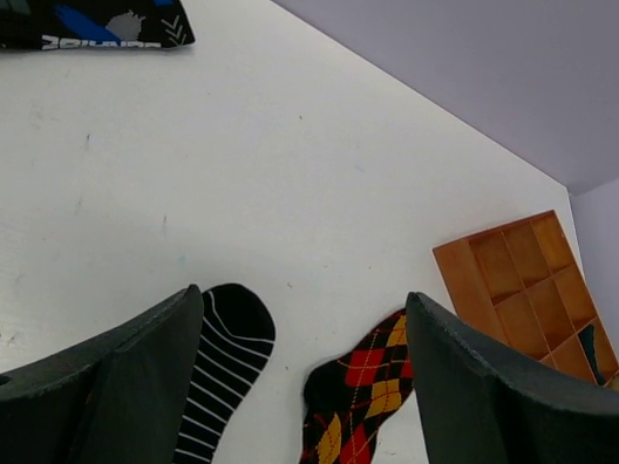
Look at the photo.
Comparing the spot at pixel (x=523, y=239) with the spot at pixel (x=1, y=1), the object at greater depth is the spot at pixel (x=523, y=239).
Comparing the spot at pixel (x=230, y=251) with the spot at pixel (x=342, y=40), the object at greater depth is the spot at pixel (x=342, y=40).
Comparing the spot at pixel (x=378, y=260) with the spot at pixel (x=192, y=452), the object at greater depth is the spot at pixel (x=378, y=260).
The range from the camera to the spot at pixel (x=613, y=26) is 54.6 cm.
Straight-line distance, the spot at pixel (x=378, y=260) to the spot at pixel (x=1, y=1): 39.8 cm.
